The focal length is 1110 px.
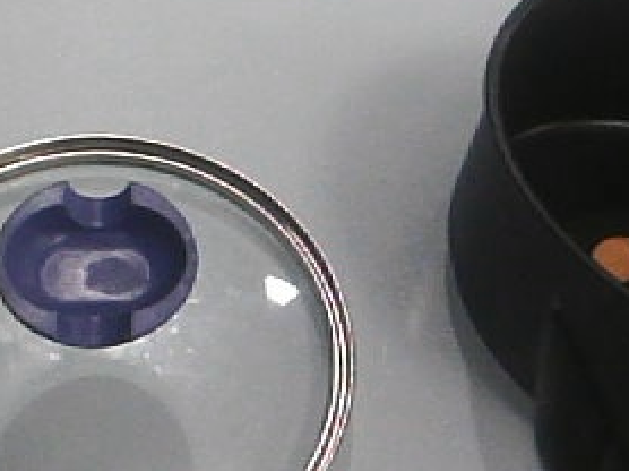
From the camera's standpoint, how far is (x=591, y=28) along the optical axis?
414mm

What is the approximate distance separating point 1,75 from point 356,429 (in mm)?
198

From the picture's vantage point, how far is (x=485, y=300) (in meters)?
0.386

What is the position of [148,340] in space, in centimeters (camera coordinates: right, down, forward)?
(-5.7, 3.5, 38.1)

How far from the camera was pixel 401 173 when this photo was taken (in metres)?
0.440

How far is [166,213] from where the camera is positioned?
346 mm

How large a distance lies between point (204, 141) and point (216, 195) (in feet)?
0.088

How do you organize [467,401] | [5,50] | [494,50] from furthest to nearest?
[5,50]
[467,401]
[494,50]

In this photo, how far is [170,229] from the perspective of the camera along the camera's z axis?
344 millimetres

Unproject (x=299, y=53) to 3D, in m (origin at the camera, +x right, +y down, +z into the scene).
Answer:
(-0.006, -0.078, 0.470)

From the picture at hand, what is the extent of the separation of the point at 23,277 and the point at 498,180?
5.76 inches

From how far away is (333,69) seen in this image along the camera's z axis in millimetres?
467

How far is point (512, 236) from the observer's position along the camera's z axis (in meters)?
0.347

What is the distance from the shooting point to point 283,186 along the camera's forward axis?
1.400 ft

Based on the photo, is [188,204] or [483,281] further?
[188,204]

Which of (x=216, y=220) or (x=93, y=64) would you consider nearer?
(x=216, y=220)

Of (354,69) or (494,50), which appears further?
(354,69)

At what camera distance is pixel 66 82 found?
441 mm

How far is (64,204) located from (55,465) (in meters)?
0.080

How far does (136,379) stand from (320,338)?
0.213ft

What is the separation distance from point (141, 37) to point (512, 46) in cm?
16.7

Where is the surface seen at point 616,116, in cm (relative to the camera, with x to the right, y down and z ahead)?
(12.3, -4.9, 46.0)

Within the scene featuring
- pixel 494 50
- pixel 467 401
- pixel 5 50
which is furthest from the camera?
pixel 5 50
